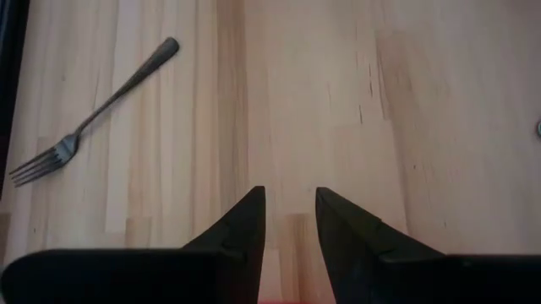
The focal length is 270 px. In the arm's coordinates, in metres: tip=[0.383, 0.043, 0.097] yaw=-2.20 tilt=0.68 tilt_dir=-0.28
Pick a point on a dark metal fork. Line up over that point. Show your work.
Dark metal fork: pixel (57, 155)
Spot straight below the gripper: (323, 217)
Offset right in the picture ≈ -0.258 m
Offset up in the picture ≈ 0.064 m
Picture right, in the arm's axes = (cos(yaw), sin(yaw)) = (cos(-2.20), sin(-2.20)) = (-0.589, -0.808)
Picture up, in the arm's axes = (-sin(yaw), cos(yaw)) = (0.808, -0.589)
Move = offset right × picture right + offset up × picture up = -0.258 × (-0.589, -0.808) + 0.064 × (0.808, -0.589) = (0.204, 0.171) m
New position = tip + move = (0.383, 0.043) + (0.204, 0.171) = (0.587, 0.214) m
Length of the move = √(0.204² + 0.171²) = 0.266 m
Already lined up (within 0.02 m)? 0.266 ≥ 0.02, so no
